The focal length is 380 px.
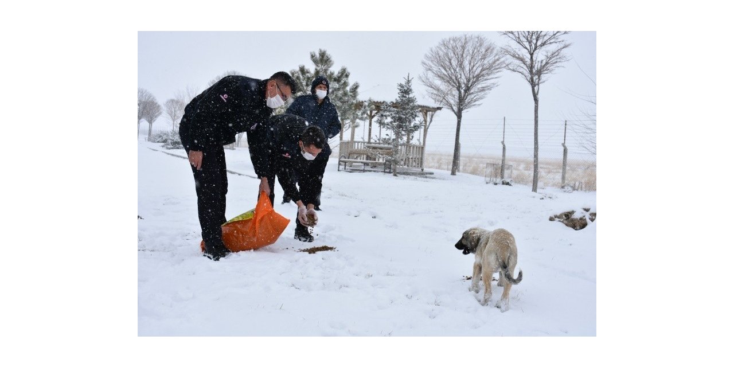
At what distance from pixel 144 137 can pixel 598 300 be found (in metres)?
4.21

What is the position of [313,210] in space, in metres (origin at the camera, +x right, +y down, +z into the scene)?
(-0.42, 0.21, 2.94)

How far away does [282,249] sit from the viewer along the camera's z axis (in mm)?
3016

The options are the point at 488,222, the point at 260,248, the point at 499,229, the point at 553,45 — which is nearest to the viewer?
the point at 499,229

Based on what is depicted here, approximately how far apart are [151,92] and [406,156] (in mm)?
9493

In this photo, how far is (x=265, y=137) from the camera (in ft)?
9.61

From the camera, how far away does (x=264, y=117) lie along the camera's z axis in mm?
2729

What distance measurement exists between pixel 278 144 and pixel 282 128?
14 cm

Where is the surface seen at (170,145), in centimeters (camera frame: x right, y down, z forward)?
(-566, -110, 1085)

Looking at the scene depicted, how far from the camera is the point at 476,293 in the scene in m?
2.46

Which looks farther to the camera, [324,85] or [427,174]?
[427,174]

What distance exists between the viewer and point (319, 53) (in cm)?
920

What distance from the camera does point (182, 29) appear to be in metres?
2.84

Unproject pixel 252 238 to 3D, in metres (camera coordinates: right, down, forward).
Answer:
(-0.85, 0.41, 2.79)

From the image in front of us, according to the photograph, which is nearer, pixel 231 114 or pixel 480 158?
pixel 231 114

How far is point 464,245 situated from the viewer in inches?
105

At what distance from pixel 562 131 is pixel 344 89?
20.3ft

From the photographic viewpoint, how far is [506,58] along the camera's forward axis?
10844 millimetres

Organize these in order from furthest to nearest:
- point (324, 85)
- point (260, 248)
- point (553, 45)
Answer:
point (553, 45) → point (324, 85) → point (260, 248)

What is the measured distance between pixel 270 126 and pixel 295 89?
519 mm

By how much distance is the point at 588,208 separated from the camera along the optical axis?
468cm

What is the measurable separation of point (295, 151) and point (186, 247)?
1.12 meters
